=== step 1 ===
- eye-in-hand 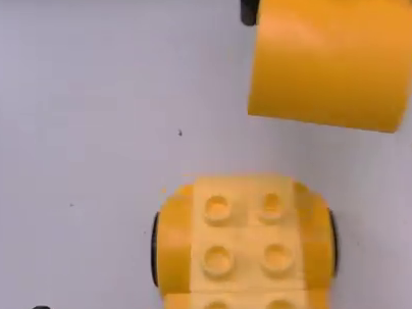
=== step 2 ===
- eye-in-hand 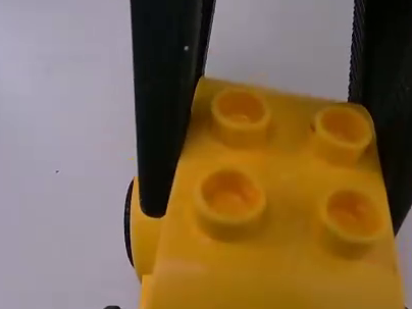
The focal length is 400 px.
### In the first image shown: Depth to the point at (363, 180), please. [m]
Around 0.167 m

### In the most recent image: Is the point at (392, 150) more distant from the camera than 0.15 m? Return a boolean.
False

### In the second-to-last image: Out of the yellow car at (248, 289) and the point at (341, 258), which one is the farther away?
The point at (341, 258)

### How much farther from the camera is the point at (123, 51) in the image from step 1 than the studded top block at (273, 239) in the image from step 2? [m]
0.178 m

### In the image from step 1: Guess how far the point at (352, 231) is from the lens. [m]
Around 0.153 m

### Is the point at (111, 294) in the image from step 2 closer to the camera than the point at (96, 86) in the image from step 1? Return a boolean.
True

